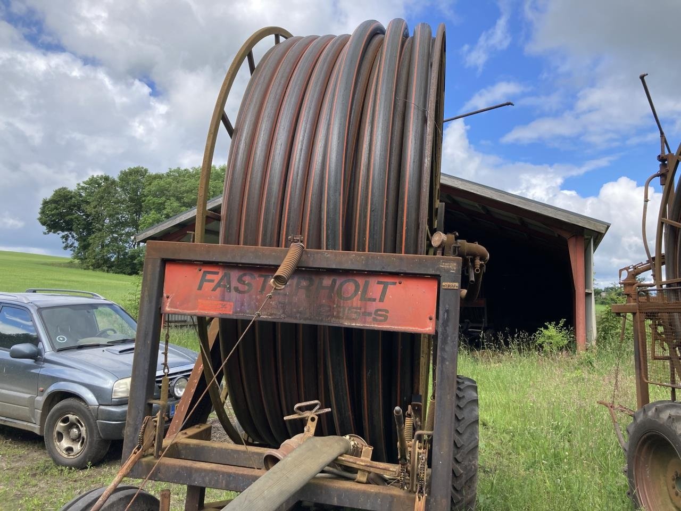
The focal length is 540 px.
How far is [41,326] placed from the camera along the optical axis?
617cm

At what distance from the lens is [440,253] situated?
2.96 meters

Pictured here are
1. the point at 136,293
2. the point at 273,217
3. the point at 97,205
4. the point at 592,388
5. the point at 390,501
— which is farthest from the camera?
the point at 97,205

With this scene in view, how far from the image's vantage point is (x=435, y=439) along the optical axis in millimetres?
2238

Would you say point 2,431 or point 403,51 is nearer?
point 403,51

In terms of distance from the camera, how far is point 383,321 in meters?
2.33

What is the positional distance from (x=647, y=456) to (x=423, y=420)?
1966 mm

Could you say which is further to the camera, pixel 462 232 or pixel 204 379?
pixel 462 232

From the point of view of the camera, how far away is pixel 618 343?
11805 millimetres

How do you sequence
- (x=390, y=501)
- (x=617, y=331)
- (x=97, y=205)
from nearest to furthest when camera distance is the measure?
(x=390, y=501)
(x=617, y=331)
(x=97, y=205)

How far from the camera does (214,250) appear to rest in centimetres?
249

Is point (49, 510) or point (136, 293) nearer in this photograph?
point (49, 510)

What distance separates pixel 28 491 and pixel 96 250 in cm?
6366

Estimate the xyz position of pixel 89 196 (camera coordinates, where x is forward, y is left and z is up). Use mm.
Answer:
(69062, 31901, 7544)

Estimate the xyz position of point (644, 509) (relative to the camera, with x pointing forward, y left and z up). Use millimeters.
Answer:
(3705, -2071, -1730)

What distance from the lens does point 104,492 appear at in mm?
2367

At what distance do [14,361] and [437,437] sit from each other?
5.51 meters

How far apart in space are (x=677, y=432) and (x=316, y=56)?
3274 mm

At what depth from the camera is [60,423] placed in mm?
5449

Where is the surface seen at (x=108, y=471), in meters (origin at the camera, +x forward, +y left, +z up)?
(5.15, 2.20, -2.05)

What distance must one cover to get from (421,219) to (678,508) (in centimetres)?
278

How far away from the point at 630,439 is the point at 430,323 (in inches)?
101

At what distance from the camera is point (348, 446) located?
96.8 inches
